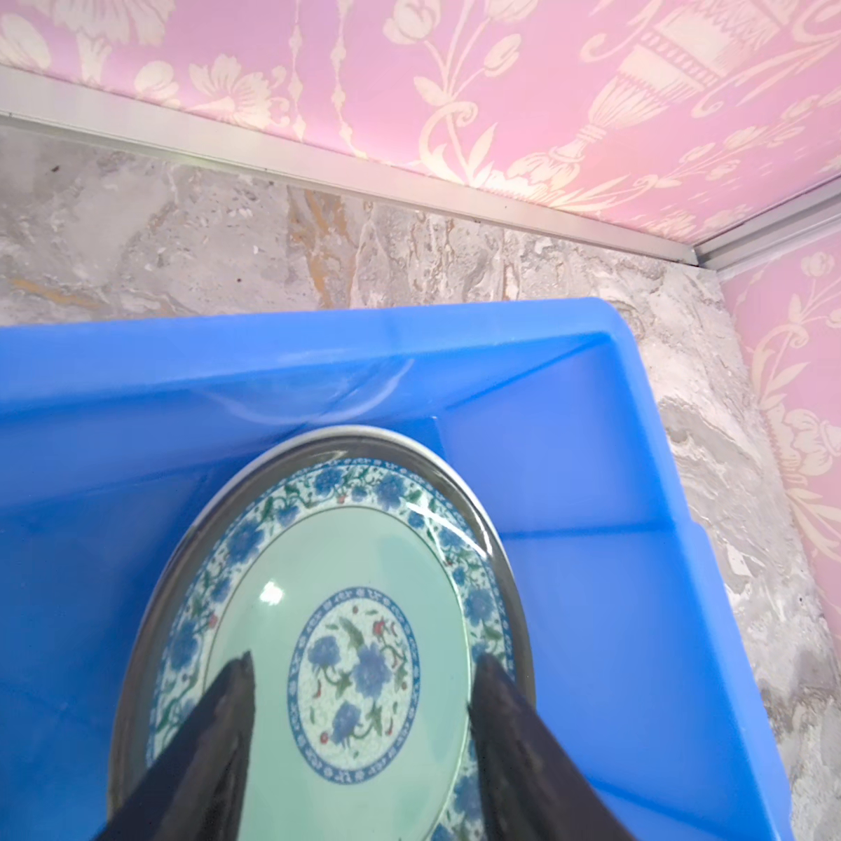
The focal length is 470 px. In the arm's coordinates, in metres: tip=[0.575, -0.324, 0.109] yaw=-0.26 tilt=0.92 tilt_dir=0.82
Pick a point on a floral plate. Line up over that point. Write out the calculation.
Floral plate: at (338, 568)
Going straight down, the gripper lands at: (257, 651)
Offset right in the image: about 0.029 m
Offset up in the image: about 0.022 m
Image right, in the arm's axes = (cos(yaw), sin(yaw)) = (cos(-0.26), sin(-0.26)) = (0.966, -0.257)
Image up, in the arm's axes = (-sin(yaw), cos(yaw)) = (0.257, 0.966)
Move = offset right * image right + offset up * image up = 0.029 * (0.966, -0.257) + 0.022 * (0.257, 0.966) = (0.034, 0.014) m
Target = tip + move = (0.575, -0.324) + (0.034, 0.014) = (0.609, -0.310) m
Length of the move = sqrt(0.034^2 + 0.014^2) = 0.037 m
Already lined up (within 0.02 m)? 0.037 >= 0.02, so no
